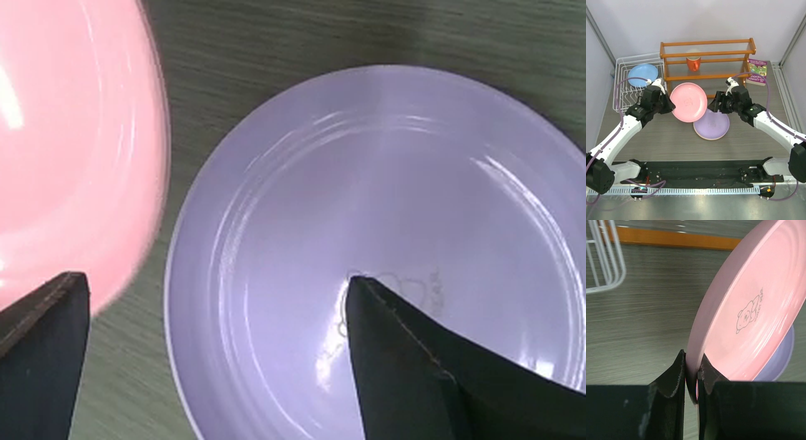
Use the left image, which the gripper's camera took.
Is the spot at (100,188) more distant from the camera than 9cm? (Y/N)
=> Y
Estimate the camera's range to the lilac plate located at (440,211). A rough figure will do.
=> 26cm
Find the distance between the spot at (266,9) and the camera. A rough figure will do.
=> 31cm
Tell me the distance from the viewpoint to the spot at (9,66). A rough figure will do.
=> 18cm
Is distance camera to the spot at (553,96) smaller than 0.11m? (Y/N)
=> N
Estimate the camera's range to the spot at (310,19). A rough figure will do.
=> 30cm
